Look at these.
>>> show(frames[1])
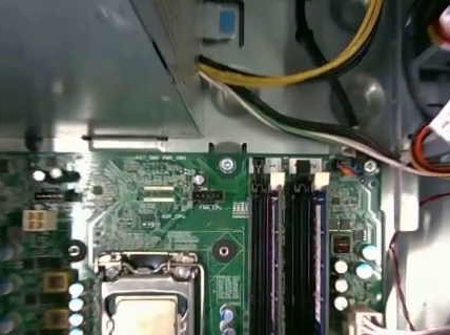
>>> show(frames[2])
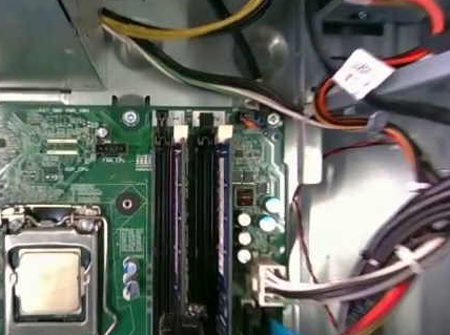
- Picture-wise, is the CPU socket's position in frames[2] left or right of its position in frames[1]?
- Left
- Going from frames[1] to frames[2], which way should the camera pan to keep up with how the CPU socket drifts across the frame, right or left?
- Left
